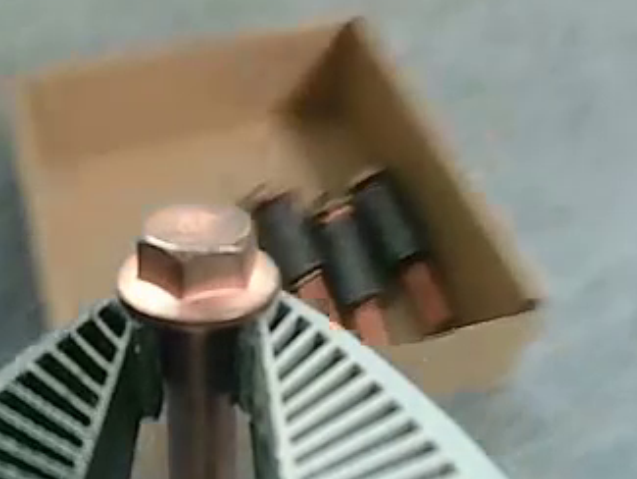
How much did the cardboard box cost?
The photo can't show that.
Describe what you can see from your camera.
Your ribbed, pale gripper fingers are holding a shiny copper-coloured bolt with a hexagonal head. Behind it, an open cardboard box sits on a grey surface, with three blurry black and copper-coloured cylindrical objects inside.
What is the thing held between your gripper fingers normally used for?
It looks like a bolt, which is normally used to fasten parts together.
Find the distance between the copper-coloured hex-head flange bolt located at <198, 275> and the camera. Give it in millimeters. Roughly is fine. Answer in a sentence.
It's 114 mm away.
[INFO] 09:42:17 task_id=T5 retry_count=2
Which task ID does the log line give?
The log line gives the task ID as T5.
